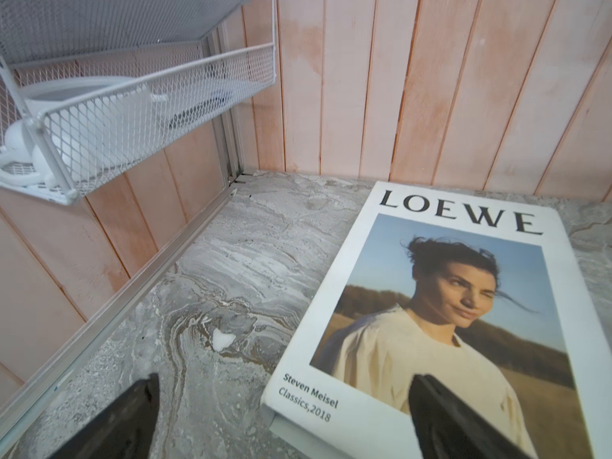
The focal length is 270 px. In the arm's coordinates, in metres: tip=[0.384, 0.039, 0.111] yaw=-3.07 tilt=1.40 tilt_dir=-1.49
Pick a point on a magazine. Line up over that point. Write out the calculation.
Magazine: pixel (446, 362)
Where the gripper would land: (293, 451)
Error right in the image ≈ 0.092 m
Error up in the image ≈ 0.039 m
Image right, in the arm's axes = (cos(yaw), sin(yaw)) = (cos(-3.07), sin(-3.07)) = (-0.997, -0.072)
Image up, in the arm's axes = (-sin(yaw), cos(yaw)) = (0.072, -0.997)
Move = error right · image right + error up · image up = 0.092 · (-0.997, -0.072) + 0.039 · (0.072, -0.997) = (-0.089, -0.046) m
Goal = tip + move = (0.384, 0.039) + (-0.089, -0.046) = (0.295, -0.007) m
Distance to move = √((-0.089)² + (-0.046)²) = 0.100 m
Lined up already (within 0.02 m)? 0.100 ≥ 0.02, so no
